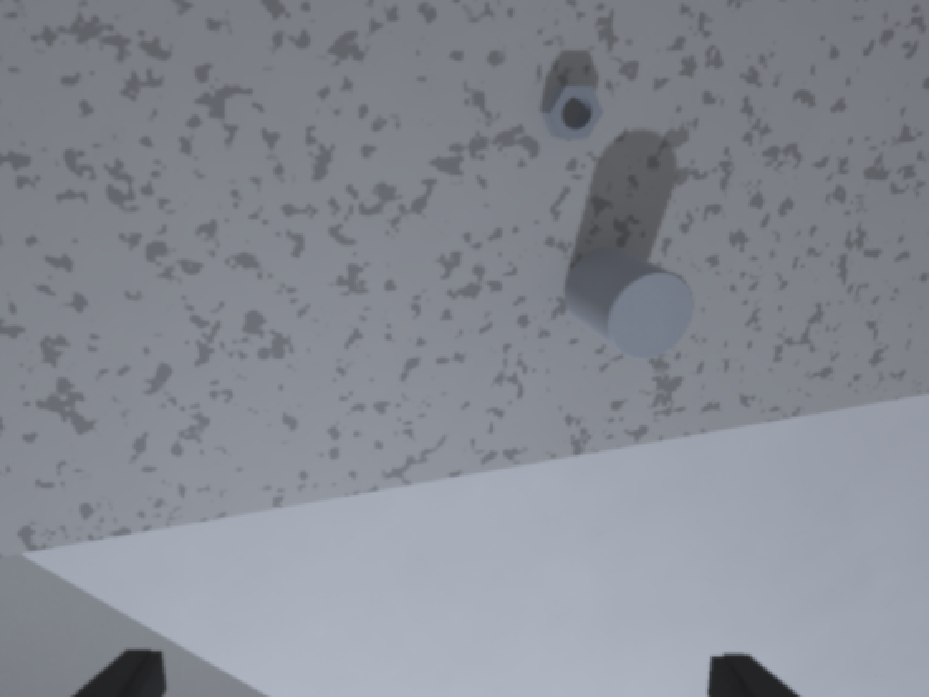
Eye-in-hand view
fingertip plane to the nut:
3.9 inches
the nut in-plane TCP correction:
1.6 inches to the right, 3.4 inches up
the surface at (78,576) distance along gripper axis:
3.5 inches
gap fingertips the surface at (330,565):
4.9 inches
